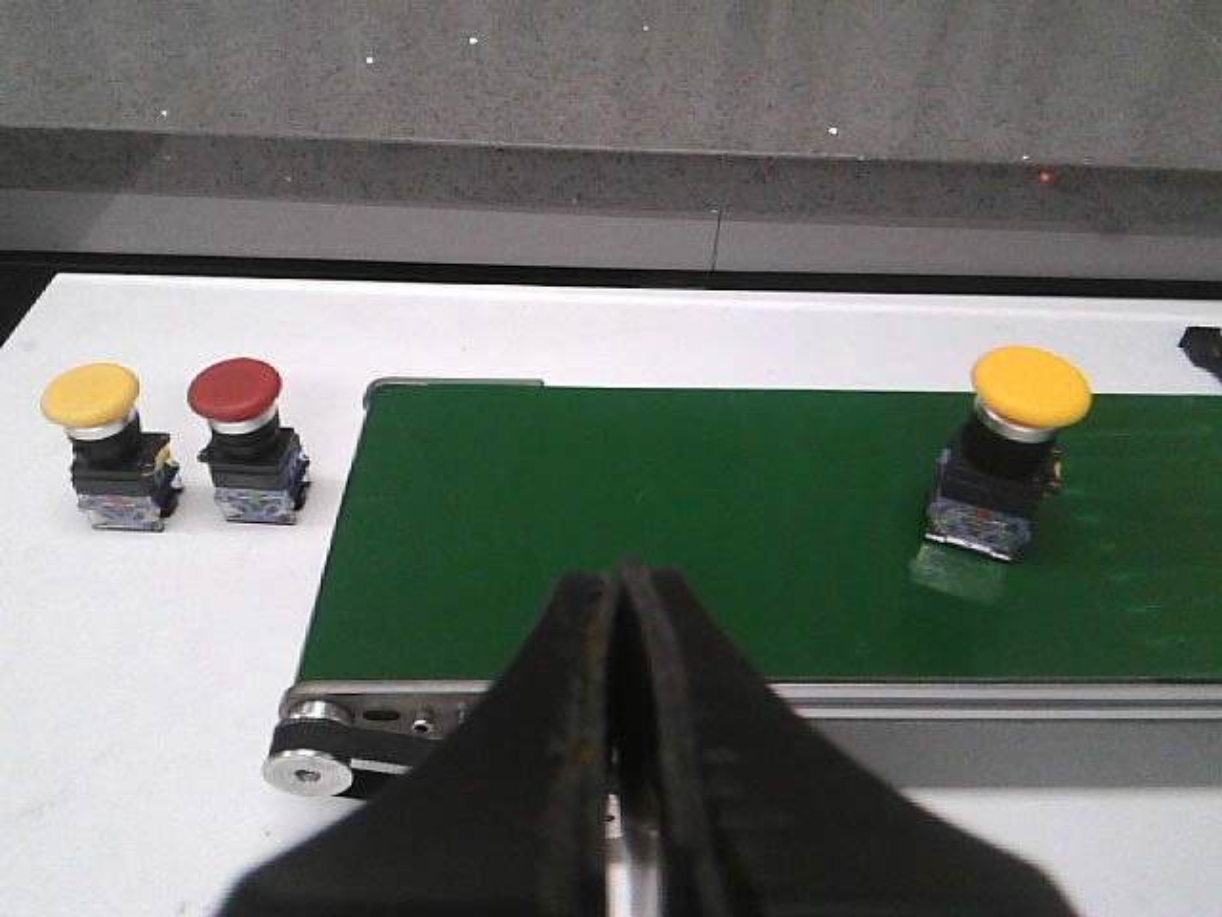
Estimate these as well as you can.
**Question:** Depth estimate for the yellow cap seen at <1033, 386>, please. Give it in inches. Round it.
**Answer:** 13

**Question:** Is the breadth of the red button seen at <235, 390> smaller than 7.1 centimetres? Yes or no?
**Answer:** yes

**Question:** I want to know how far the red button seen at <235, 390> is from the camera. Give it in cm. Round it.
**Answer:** 40

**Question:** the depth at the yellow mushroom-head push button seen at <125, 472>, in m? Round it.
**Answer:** 0.41

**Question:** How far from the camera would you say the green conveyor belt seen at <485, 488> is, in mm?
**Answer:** 375

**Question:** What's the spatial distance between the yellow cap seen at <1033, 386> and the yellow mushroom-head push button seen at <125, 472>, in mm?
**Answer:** 371

